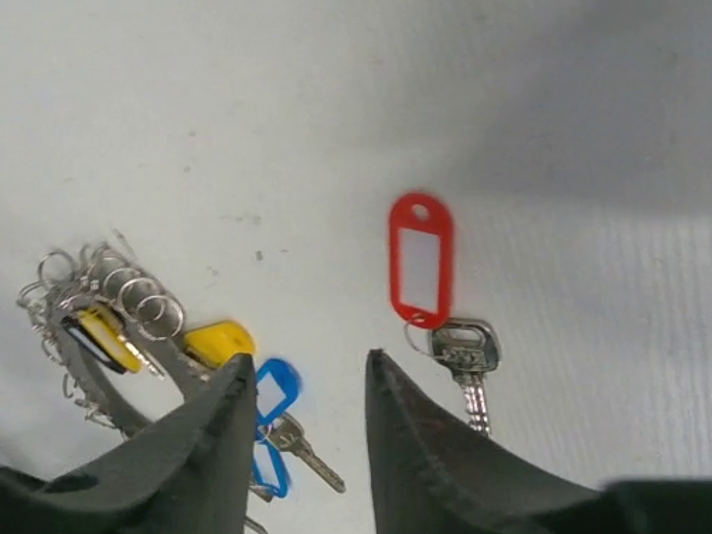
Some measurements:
the spot at pixel [12, 159] range from camera	29.7 cm
distance from camera to the spot at pixel [286, 61]	18.4 cm
line length the spot at pixel [565, 21] to the spot at pixel [12, 159]	26.9 cm
